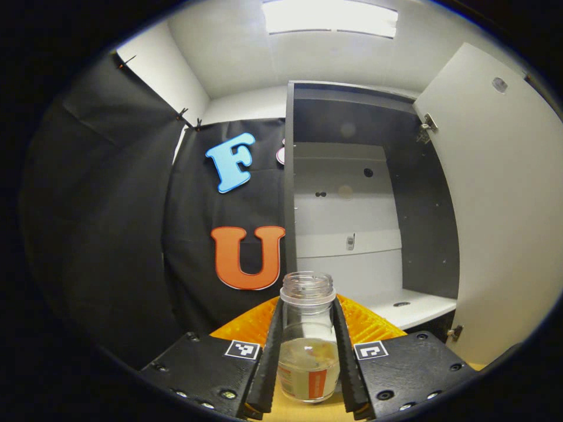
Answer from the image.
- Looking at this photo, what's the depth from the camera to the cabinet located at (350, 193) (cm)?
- 55.6 cm.
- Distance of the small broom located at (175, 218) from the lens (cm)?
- I can't see the small broom here.
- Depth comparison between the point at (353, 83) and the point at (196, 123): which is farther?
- The point at (353, 83).
